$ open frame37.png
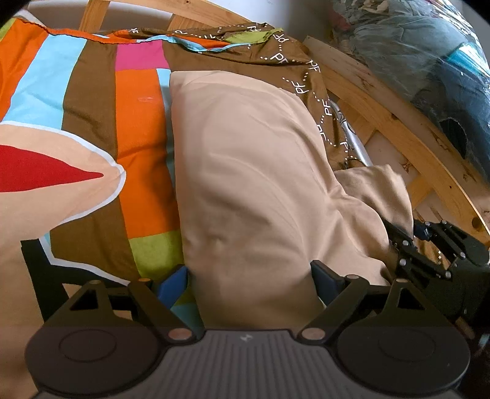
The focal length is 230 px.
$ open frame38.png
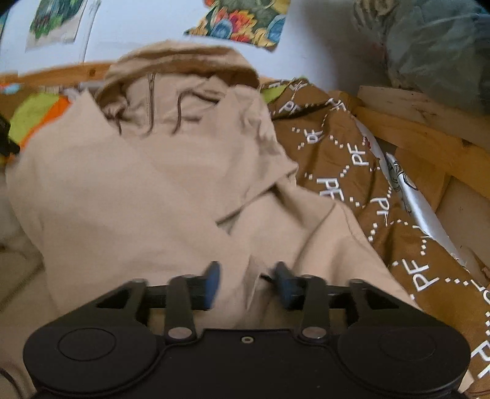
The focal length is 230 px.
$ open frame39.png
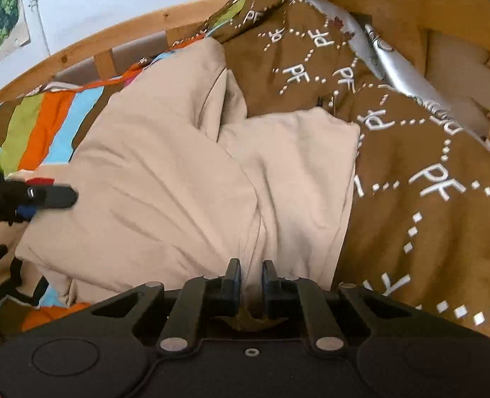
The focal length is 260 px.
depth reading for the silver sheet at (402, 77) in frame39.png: 9.6 in
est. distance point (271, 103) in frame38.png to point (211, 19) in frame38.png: 12.8 in
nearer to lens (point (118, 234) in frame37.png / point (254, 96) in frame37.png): Point (118, 234) in frame37.png
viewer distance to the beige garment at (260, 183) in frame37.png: 6.5 in
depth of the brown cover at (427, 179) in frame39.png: 5.2 in
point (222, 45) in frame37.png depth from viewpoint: 14.2 in
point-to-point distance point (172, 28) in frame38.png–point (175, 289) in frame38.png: 24.6 in
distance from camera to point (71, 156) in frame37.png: 6.5 in
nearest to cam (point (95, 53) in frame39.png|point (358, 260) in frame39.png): Point (358, 260) in frame39.png
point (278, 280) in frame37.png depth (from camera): 5.2 in
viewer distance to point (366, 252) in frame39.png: 5.1 in
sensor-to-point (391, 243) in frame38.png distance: 7.3 in
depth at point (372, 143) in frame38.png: 13.6 in
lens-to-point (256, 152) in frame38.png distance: 10.4 in
